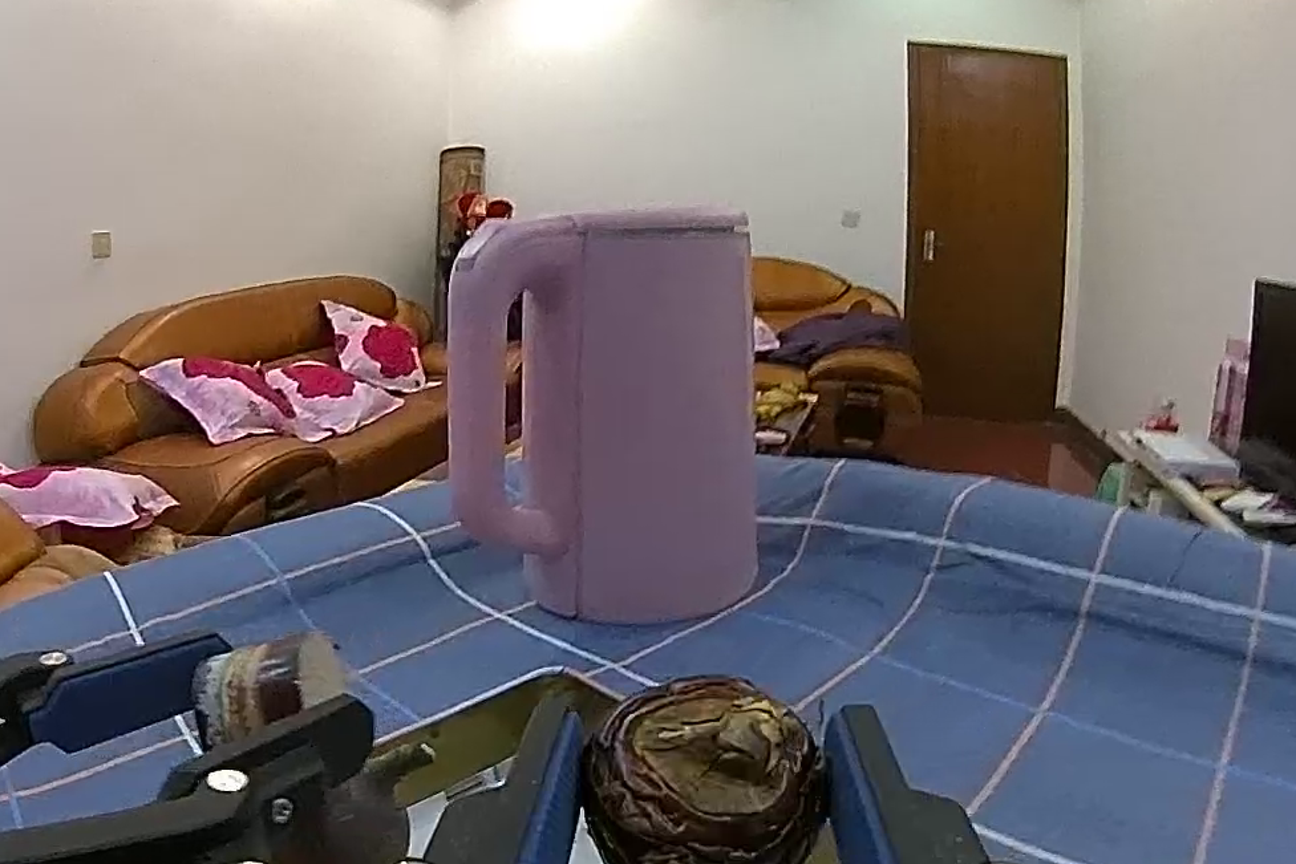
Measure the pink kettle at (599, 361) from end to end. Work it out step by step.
True size ≈ 20.9 cm
Endpoints: (596, 214), (606, 621)
Size in the image = √((606 − 596)² + (621 − 214)²) = 407 px
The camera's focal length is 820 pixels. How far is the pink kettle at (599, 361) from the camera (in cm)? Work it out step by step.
Depth = focal length × true size ÷ size in the image = 820 × 20.9 ÷ 407 = 42.1 cm
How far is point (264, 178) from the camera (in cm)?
287.1
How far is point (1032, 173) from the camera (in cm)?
381.2
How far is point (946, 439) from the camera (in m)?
3.822
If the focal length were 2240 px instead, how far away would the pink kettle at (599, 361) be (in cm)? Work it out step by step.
Depth = focal length × true size ÷ size in the image = 2240 × 20.9 ÷ 407 = 115.0 cm
